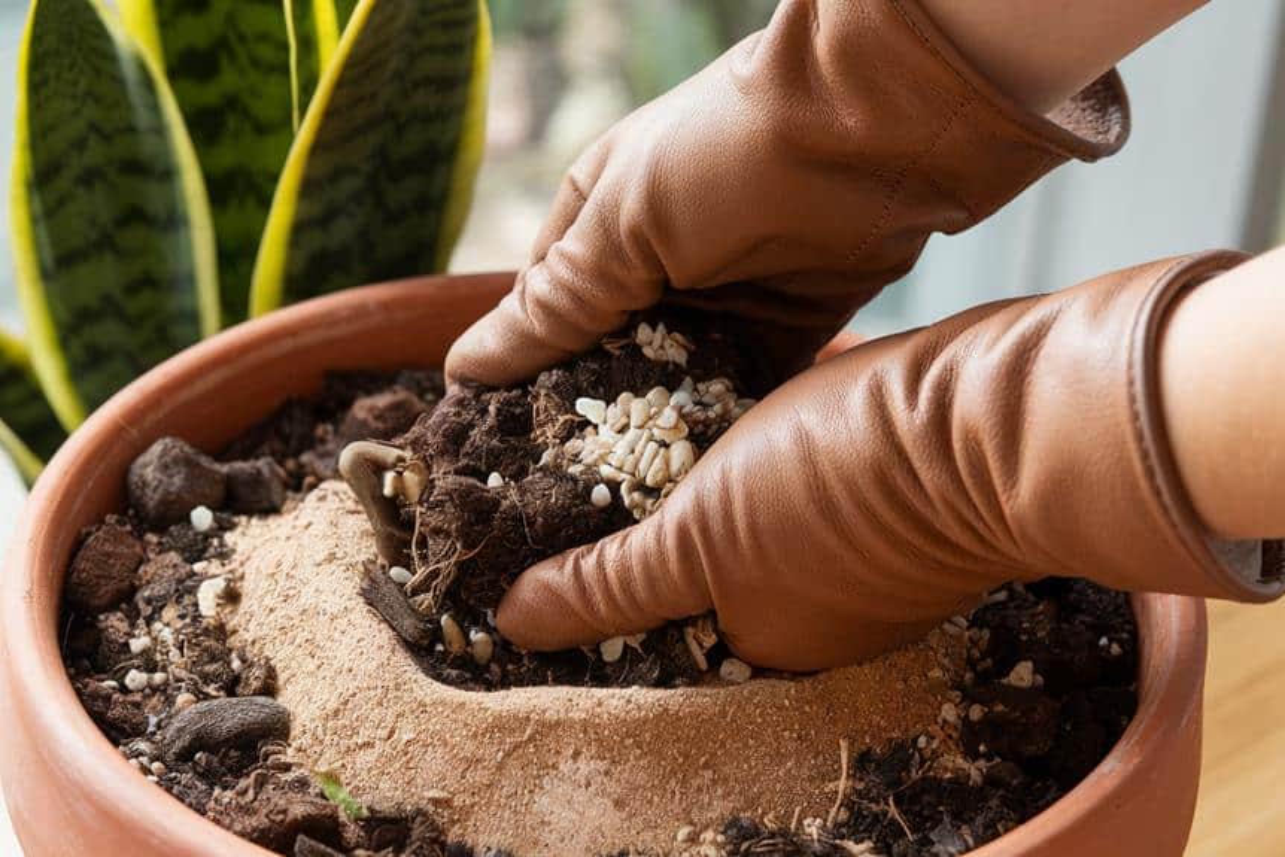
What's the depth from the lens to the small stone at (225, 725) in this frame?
~65.4 centimetres.
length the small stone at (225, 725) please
~3.6 centimetres.
